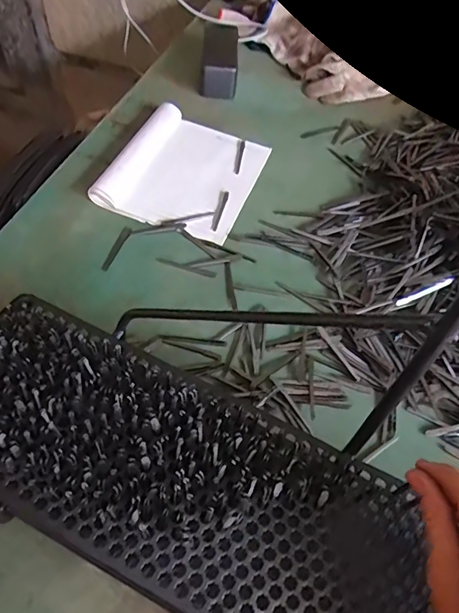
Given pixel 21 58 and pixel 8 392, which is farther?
pixel 21 58

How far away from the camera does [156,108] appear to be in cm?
67.6

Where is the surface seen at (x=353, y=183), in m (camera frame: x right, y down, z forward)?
(0.165, -0.163, 0.633)

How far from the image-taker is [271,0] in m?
0.824

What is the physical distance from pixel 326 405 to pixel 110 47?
3.624 feet

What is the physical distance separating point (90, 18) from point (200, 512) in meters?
1.238

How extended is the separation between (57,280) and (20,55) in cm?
109.3

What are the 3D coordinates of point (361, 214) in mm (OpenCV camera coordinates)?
(163, -114, 589)

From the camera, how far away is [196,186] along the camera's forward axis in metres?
0.600

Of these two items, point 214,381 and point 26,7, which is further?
point 26,7

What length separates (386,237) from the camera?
56.5 centimetres

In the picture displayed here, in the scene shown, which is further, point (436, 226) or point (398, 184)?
point (398, 184)

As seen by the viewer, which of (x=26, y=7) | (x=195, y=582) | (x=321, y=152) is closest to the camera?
(x=195, y=582)

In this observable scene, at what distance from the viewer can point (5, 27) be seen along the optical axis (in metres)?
1.256

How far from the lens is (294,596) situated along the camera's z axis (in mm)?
296

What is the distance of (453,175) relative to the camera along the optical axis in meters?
0.580

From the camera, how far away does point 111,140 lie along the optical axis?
0.647 m

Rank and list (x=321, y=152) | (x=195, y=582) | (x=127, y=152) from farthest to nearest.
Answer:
(x=321, y=152)
(x=127, y=152)
(x=195, y=582)

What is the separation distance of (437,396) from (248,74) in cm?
57.2

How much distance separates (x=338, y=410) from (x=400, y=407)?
0.200 ft

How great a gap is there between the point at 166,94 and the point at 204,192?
0.212m

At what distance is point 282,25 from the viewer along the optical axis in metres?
0.799

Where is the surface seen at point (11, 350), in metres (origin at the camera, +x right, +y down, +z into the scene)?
(-0.165, 0.034, 0.361)
